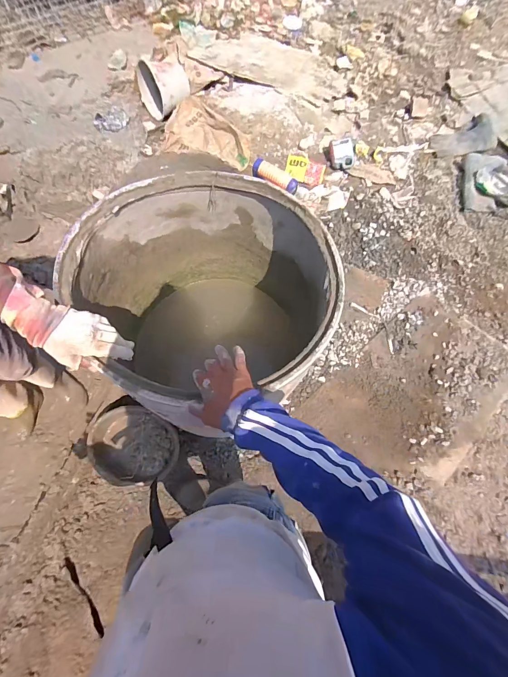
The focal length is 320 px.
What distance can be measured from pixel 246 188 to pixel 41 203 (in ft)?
4.983

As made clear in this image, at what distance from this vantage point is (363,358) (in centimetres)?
150.6

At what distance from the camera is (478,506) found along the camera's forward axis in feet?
4.181

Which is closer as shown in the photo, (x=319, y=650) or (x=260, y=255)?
(x=319, y=650)

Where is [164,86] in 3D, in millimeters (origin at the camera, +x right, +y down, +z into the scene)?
(-509, -1440, 1844)

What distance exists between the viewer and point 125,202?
2.404 ft

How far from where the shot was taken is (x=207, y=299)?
1.211 m

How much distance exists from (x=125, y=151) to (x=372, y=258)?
1535 millimetres

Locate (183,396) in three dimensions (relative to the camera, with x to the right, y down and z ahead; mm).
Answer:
(-128, 106, 590)

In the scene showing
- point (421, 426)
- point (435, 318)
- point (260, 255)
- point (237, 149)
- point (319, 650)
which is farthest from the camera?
point (237, 149)

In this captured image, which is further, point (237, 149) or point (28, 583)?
point (237, 149)

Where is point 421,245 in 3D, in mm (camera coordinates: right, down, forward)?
(892, -495, 1724)

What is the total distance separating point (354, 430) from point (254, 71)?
2.291m

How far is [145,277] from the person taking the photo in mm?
1027

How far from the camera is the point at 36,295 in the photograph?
1.844 feet

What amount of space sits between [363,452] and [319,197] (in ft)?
4.409

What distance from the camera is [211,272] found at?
3.919 feet

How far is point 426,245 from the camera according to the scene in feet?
5.650

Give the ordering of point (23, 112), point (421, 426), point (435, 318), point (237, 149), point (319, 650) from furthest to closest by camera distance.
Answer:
point (23, 112) → point (237, 149) → point (435, 318) → point (421, 426) → point (319, 650)

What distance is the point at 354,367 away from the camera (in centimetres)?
148.9

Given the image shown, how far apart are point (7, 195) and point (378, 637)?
91.65 inches

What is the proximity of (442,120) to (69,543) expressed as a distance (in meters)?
2.872

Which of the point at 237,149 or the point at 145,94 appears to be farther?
the point at 145,94
